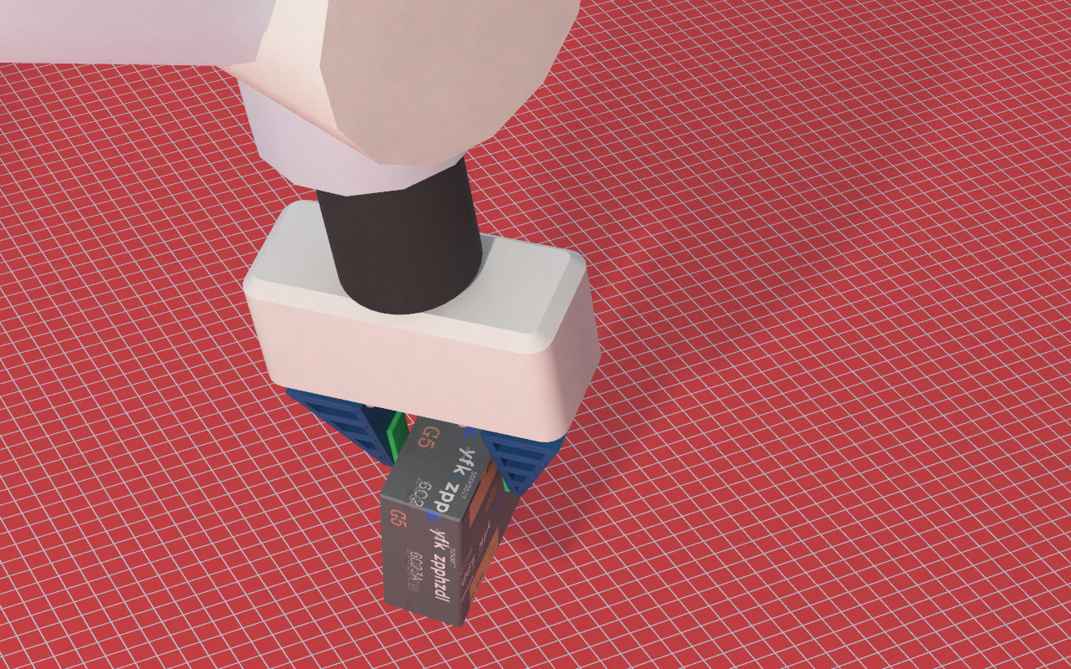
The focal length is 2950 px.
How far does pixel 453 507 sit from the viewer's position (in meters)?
1.004

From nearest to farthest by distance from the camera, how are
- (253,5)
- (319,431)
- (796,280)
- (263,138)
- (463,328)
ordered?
1. (253,5)
2. (263,138)
3. (463,328)
4. (319,431)
5. (796,280)

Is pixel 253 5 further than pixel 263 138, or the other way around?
pixel 263 138

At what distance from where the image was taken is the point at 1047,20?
1541mm

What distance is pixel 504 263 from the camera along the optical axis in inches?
37.89

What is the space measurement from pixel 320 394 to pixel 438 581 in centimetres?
8.4

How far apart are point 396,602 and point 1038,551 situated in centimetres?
28.7

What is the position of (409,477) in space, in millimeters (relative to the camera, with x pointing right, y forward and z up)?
(-43, 1011, -49)

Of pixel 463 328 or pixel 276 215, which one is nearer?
pixel 463 328

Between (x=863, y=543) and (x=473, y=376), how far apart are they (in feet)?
0.943

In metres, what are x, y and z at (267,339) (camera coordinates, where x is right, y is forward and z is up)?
(-0.090, 0.988, -0.002)

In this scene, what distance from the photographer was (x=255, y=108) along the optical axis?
0.880m

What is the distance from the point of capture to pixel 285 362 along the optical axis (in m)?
0.994

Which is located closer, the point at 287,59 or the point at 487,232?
the point at 287,59

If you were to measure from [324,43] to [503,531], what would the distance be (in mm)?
323

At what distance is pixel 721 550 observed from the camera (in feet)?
3.906

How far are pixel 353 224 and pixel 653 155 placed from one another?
527mm

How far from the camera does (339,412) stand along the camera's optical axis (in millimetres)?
1025

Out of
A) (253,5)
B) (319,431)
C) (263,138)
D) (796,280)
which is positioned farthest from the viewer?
(796,280)

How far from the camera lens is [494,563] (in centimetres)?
118.4

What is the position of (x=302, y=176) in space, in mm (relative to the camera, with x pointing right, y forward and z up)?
(-70, 887, 47)

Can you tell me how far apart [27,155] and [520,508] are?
0.362 meters

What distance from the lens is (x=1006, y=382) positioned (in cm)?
128.3
